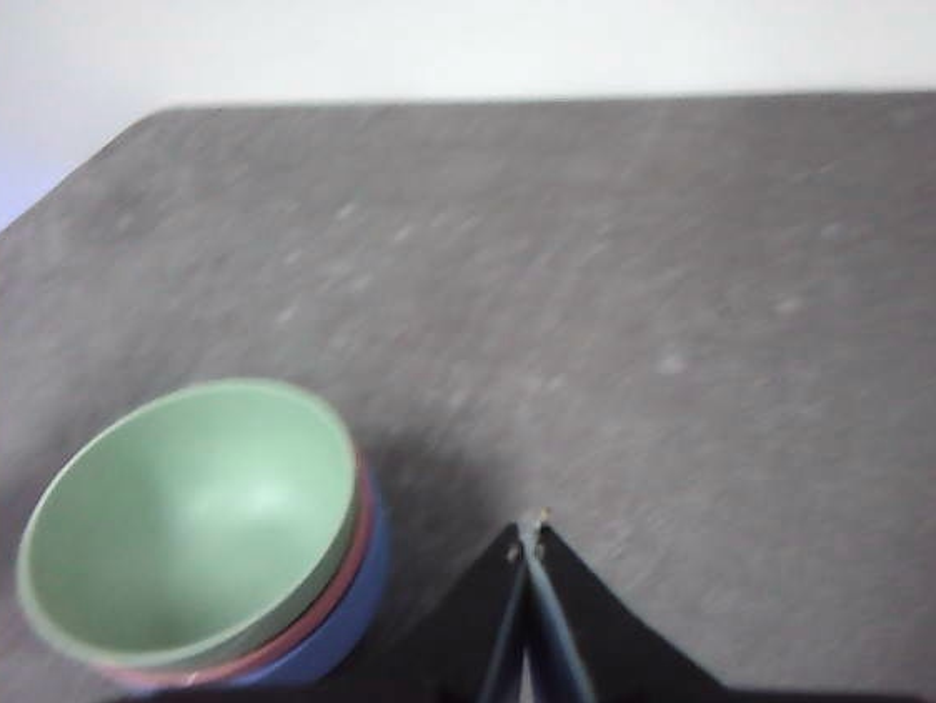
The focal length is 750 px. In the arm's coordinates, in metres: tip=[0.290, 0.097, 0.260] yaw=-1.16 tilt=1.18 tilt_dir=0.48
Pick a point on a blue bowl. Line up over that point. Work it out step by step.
Blue bowl: pixel (338, 633)
Going straight down, the gripper lands: below the image
Gap right in the image: about -0.126 m
Gap up in the image: about 0.104 m
Image right, in the arm's axes = (cos(yaw), sin(yaw)) = (cos(-1.16), sin(-1.16)) = (0.399, -0.917)
Image up, in the arm's axes = (-sin(yaw), cos(yaw)) = (0.917, 0.399)
Move = gap right * image right + gap up * image up = -0.126 * (0.399, -0.917) + 0.104 * (0.917, 0.399) = (0.045, 0.157) m
Target = tip + move = (0.290, 0.097) + (0.045, 0.157) = (0.335, 0.254) m
Distance to move = sqrt(0.045^2 + 0.157^2) = 0.163 m
Lined up before moving (within 0.02 m)? 0.163 >= 0.02, so no
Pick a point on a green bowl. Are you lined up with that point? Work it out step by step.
Green bowl: pixel (194, 525)
Going straight down, the gripper lands: below the image
Gap right in the image: about -0.222 m
Gap up in the image: about 0.176 m
Image right, in the arm's axes = (cos(yaw), sin(yaw)) = (cos(-1.16), sin(-1.16)) = (0.399, -0.917)
Image up, in the arm's axes = (-sin(yaw), cos(yaw)) = (0.917, 0.399)
Move = gap right * image right + gap up * image up = -0.222 * (0.399, -0.917) + 0.176 * (0.917, 0.399) = (0.073, 0.274) m
Target = tip + move = (0.290, 0.097) + (0.073, 0.274) = (0.363, 0.371) m
Distance to move = sqrt(0.073^2 + 0.274^2) = 0.284 m
Lined up (within 0.02 m)? 0.284 >= 0.02, so no
